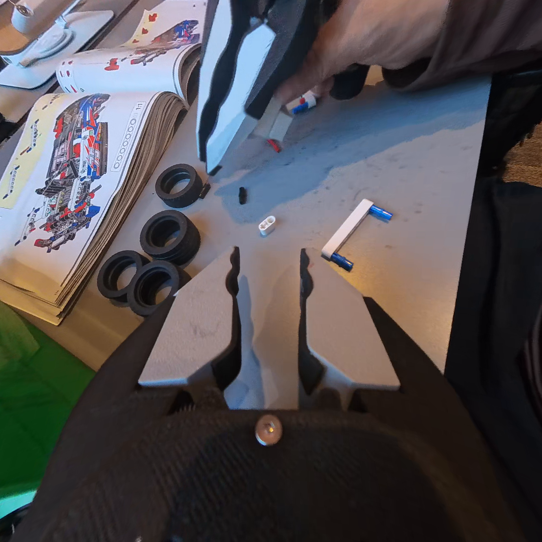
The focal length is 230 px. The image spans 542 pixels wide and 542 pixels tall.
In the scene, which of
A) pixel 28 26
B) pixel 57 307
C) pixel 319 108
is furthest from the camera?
pixel 28 26

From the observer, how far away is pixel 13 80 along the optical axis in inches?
16.07

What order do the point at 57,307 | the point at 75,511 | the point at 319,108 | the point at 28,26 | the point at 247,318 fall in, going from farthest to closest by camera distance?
the point at 28,26 > the point at 319,108 > the point at 57,307 > the point at 247,318 > the point at 75,511

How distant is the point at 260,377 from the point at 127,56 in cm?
38.6

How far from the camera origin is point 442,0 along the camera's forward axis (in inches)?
5.35

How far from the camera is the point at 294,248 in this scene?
177 millimetres

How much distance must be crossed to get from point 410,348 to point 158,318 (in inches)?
3.40

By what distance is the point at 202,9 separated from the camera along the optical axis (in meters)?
0.36

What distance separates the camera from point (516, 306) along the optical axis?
0.20 meters

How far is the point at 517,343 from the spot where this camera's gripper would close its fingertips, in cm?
22.8

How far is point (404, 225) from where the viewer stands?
166 millimetres

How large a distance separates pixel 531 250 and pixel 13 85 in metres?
0.79

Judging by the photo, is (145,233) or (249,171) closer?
(145,233)

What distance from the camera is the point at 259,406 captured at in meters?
0.14

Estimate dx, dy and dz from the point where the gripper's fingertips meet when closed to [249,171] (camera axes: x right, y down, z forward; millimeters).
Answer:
(-20, -80, 65)

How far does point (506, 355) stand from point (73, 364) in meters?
0.34

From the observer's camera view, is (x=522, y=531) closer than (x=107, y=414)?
No

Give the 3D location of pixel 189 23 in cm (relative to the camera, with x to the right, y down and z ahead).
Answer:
(-12.7, -38.6, 35.5)

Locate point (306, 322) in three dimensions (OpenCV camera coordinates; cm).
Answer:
(1.3, 1.8, 8.1)

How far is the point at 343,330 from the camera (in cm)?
7.8

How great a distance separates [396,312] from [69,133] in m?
0.37

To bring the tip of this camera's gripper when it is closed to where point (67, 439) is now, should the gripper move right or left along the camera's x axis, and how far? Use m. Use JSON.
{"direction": "left", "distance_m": 0.046}

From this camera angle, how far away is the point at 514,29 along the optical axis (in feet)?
0.48

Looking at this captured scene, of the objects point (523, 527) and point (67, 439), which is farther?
point (523, 527)

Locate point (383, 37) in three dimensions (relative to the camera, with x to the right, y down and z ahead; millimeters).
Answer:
(71, -148, 144)

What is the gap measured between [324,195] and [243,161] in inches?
3.58

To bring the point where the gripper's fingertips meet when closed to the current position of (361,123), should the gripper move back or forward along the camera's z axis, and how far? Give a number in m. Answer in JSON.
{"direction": "forward", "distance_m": 0.057}
